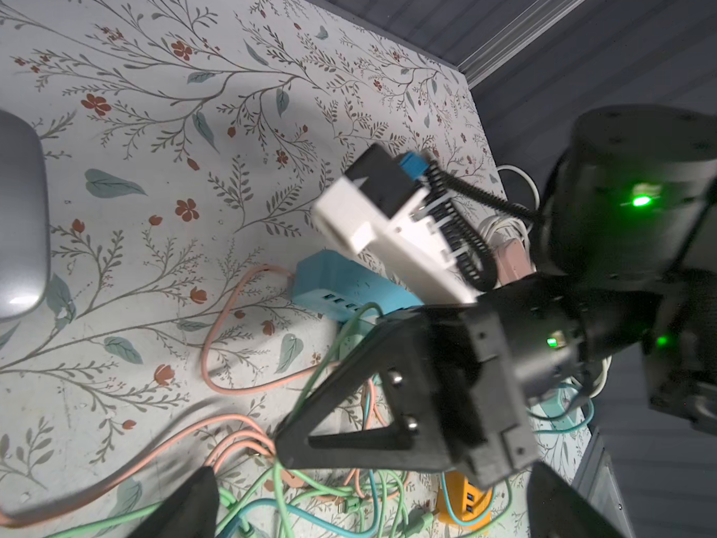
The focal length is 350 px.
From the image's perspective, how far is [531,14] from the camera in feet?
2.121

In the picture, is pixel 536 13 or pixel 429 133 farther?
pixel 536 13

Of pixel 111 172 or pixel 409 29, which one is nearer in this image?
pixel 111 172

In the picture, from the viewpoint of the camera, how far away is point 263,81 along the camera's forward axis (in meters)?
0.347

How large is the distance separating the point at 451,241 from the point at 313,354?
166 millimetres

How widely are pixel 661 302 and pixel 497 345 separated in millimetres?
101

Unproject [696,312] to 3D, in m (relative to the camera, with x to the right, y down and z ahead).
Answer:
(0.143, 0.017, 0.143)

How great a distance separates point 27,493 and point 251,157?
0.811ft

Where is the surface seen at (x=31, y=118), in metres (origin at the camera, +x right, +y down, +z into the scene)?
(-0.192, -0.082, 0.217)

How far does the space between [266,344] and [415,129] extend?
1.238 feet

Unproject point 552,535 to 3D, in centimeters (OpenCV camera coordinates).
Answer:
(4.5, 5.8, 7.8)

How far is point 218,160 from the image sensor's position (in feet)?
0.954

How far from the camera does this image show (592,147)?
126mm

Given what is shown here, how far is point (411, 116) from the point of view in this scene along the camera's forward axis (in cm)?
52.1

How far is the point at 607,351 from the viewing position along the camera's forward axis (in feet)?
0.556

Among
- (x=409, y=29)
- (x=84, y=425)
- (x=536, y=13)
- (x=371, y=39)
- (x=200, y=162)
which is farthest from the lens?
(x=536, y=13)

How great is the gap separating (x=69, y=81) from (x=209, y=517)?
269 millimetres

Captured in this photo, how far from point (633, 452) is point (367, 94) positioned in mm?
768

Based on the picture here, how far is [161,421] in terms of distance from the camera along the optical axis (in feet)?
0.703

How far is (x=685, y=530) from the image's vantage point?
0.604 meters

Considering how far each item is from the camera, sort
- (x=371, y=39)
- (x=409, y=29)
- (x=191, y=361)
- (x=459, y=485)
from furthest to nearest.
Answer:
1. (x=409, y=29)
2. (x=371, y=39)
3. (x=459, y=485)
4. (x=191, y=361)

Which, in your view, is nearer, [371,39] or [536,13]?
[371,39]

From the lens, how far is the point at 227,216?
282 mm
